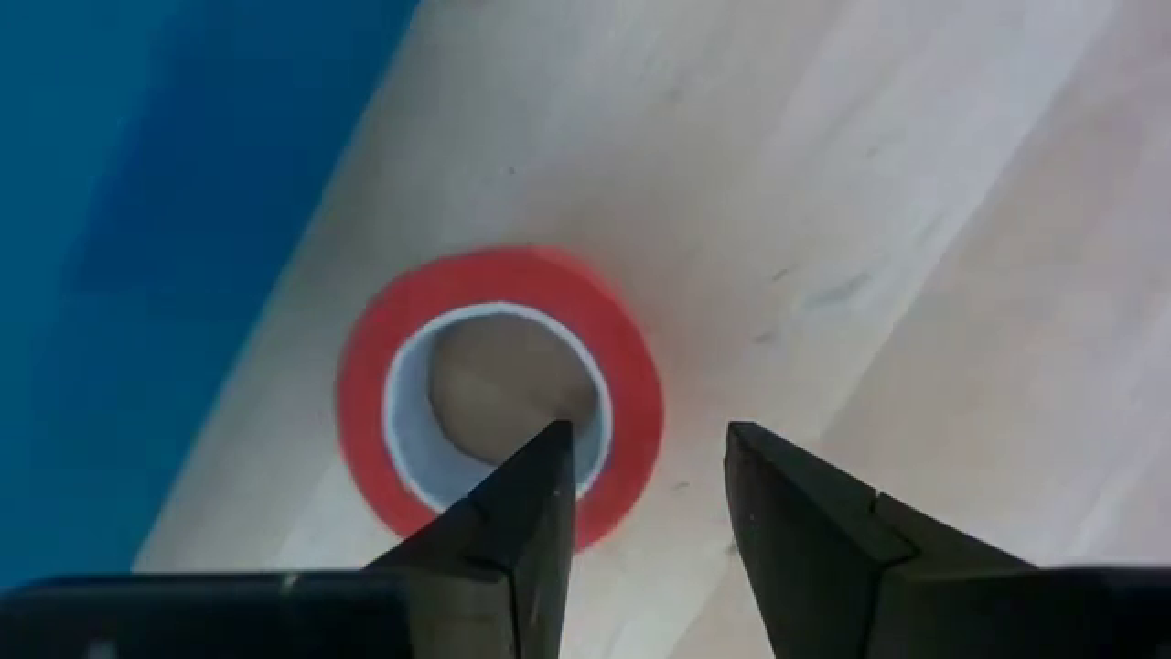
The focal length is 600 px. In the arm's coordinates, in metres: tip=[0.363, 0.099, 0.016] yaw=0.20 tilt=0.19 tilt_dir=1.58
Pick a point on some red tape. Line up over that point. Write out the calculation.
Red tape: at (498, 398)
Going straight down, the gripper lands at: (645, 439)
Offset right in the image ≈ -0.029 m
Offset up in the image ≈ 0.002 m
Image right, in the arm's axes = (cos(yaw), sin(yaw)) = (cos(0.20), sin(0.20)) = (0.980, 0.199)
Image up, in the arm's axes = (-sin(yaw), cos(yaw)) = (-0.199, 0.980)
Move = offset right · image right + offset up · image up = -0.029 · (0.980, 0.199) + 0.002 · (-0.199, 0.980) = (-0.029, -0.004) m
New position = tip + move = (0.363, 0.099) + (-0.029, -0.004) = (0.334, 0.095) m
Length of the move = √((-0.029)² + (-0.004)²) = 0.029 m
Lined up before moving (within 0.02 m)? 0.029 ≥ 0.02, so no
